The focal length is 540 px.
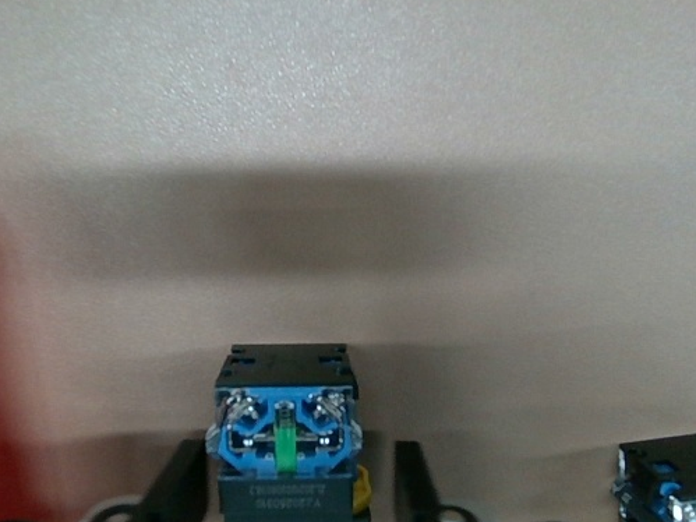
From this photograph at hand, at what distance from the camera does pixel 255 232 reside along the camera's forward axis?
5.62 inches

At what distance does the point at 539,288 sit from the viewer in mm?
152

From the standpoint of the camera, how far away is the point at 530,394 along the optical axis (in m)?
0.16

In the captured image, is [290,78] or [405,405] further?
[405,405]

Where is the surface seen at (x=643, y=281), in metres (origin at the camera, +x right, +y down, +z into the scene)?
(0.084, 0.006, 0.155)

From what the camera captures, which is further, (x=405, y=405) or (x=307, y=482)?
(x=405, y=405)

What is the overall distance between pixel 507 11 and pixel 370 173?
0.173ft

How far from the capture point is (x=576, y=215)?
0.489 ft

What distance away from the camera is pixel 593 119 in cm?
14.4

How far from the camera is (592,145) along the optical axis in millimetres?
145

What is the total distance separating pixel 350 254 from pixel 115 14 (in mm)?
83

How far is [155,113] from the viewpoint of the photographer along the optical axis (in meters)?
0.13

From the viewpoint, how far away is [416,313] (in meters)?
0.15

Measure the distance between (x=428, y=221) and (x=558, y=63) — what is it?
52 millimetres

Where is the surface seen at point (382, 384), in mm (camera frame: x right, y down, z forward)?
(10, 35, 155)

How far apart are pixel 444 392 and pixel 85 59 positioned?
130 mm

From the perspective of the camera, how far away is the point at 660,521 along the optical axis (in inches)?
5.87

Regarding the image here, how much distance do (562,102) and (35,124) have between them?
0.14m

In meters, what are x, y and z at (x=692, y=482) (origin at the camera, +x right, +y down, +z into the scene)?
(0.094, 0.060, 0.148)
